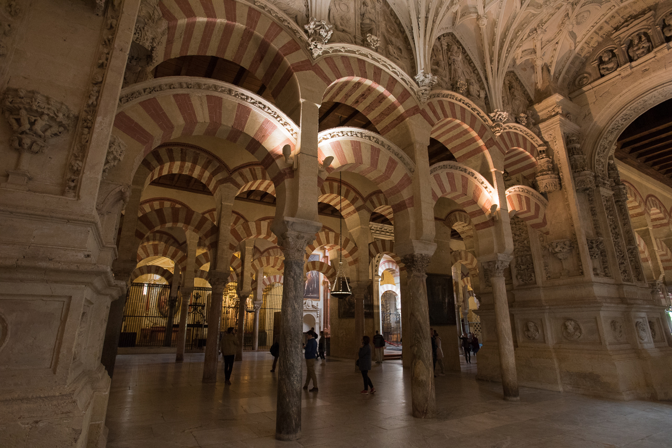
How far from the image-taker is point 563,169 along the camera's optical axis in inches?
287

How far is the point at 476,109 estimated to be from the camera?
643 cm

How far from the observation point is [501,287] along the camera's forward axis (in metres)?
5.92

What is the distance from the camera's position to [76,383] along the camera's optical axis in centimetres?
229

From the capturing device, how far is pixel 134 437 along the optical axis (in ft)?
11.0

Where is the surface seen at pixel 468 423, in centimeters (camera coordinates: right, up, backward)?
(151, -228, -410)

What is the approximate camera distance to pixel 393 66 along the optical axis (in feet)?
17.8

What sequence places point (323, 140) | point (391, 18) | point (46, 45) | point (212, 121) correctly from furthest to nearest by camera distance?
point (391, 18) → point (323, 140) → point (212, 121) → point (46, 45)

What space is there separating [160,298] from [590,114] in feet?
56.9

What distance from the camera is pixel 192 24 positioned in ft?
13.2

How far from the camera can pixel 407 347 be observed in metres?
8.77

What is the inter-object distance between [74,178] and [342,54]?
376cm

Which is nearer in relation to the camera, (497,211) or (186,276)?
(497,211)

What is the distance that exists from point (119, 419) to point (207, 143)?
5064 mm

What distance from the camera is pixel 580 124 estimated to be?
800cm

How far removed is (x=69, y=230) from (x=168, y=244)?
31.9 ft

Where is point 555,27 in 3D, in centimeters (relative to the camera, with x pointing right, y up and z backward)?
(466, 418, -763)

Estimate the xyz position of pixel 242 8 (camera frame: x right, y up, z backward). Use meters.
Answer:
(-1.09, 2.54, -4.21)

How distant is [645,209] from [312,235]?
11677mm

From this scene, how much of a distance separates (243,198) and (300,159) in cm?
645

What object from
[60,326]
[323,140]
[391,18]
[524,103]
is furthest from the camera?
[524,103]

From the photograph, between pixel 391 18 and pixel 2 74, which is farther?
pixel 391 18

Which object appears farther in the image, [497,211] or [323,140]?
[497,211]
